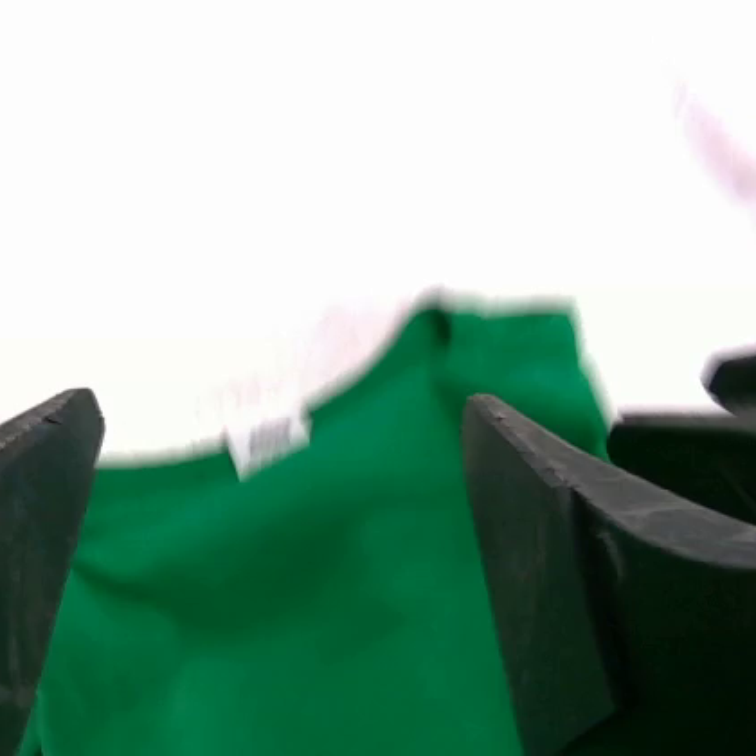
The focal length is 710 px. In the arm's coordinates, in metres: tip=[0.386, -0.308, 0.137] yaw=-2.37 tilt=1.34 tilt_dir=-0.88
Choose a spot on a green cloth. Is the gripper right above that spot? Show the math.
Green cloth: at (292, 611)
Going straight down, the gripper lands at: (187, 505)
Gap right in the picture ≈ 0.034 m
Gap up in the picture ≈ -0.033 m
Picture right, in the arm's axes = (cos(yaw), sin(yaw)) = (cos(-2.37), sin(-2.37)) = (-0.717, -0.697)
Picture up, in the arm's axes = (-sin(yaw), cos(yaw)) = (0.697, -0.717)
Move = gap right × picture right + gap up × picture up = 0.034 × (-0.717, -0.697) + (-0.033) × (0.697, -0.717) = (-0.047, 0.000) m
Goal = tip + move = (0.386, -0.308) + (-0.047, 0.000) = (0.339, -0.308) m
Length of the move = √((-0.047)² + 0.000²) = 0.047 m
Lined up (within 0.02 m)? 0.047 ≥ 0.02, so no
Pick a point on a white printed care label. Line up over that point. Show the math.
White printed care label: at (265, 441)
Going straight down, the gripper lands at: (187, 505)
Gap right in the picture ≈ 0.030 m
Gap up in the picture ≈ 0.028 m
Picture right, in the arm's axes = (cos(yaw), sin(yaw)) = (cos(-2.37), sin(-2.37)) = (-0.717, -0.697)
Picture up, in the arm's axes = (-sin(yaw), cos(yaw)) = (0.697, -0.717)
Move = gap right × picture right + gap up × picture up = 0.030 × (-0.717, -0.697) + 0.028 × (0.697, -0.717) = (-0.002, -0.041) m
Goal = tip + move = (0.386, -0.308) + (-0.002, -0.041) = (0.384, -0.349) m
Length of the move = √((-0.002)² + (-0.041)²) = 0.041 m
Lined up before the move (within 0.02 m)? 0.041 ≥ 0.02, so no
